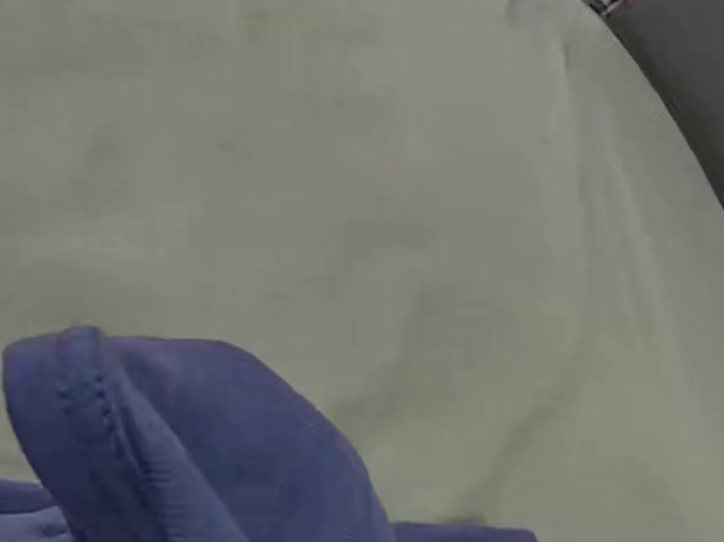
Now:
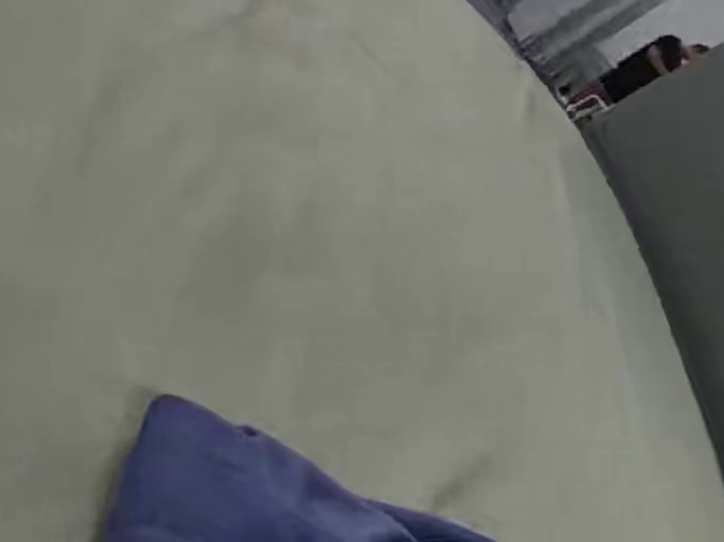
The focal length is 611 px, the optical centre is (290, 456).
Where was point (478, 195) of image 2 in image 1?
[417, 93]
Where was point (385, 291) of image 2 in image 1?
[227, 226]
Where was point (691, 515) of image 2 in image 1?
out of view
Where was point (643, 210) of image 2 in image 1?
[680, 94]
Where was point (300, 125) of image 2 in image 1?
[126, 62]
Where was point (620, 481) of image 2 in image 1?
[639, 407]
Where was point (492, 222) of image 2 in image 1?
[438, 120]
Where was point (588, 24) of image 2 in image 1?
out of view
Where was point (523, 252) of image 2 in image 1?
[489, 149]
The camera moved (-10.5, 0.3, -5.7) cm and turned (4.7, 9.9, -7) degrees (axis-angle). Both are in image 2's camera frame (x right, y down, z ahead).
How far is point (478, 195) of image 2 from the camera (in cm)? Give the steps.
In image 1: (417, 93)
Lens distortion: too large to triangulate
Estimated depth ≈ 45.9 cm
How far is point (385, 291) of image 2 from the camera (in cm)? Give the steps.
In image 1: (227, 226)
Lens distortion: too large to triangulate
Estimated depth ≈ 29.9 cm
